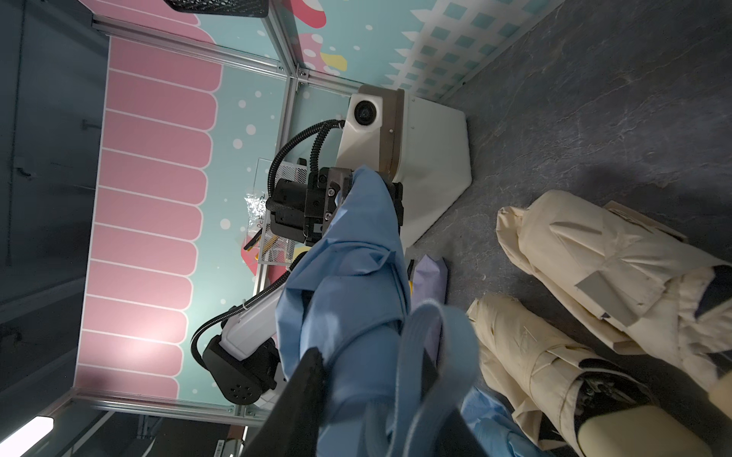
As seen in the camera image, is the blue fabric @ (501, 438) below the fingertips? Yes.
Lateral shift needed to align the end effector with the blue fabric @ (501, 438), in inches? Right by 5.1 inches.
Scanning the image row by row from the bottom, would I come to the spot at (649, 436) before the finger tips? Yes.
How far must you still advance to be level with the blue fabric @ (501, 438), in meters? 0.064 meters.
